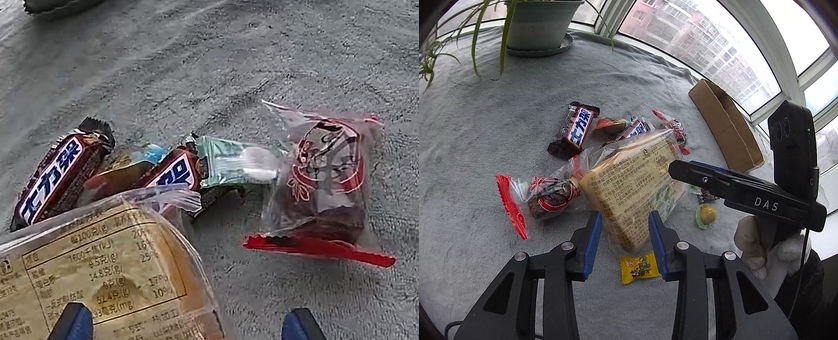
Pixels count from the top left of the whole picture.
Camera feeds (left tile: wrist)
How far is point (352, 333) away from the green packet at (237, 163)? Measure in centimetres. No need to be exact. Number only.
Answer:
8
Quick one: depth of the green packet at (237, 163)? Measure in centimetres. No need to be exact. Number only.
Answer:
17
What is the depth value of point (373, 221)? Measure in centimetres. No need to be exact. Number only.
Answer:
15
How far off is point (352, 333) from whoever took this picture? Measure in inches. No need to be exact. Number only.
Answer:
5
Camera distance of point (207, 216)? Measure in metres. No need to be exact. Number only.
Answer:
0.18
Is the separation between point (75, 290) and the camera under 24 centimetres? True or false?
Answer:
True.
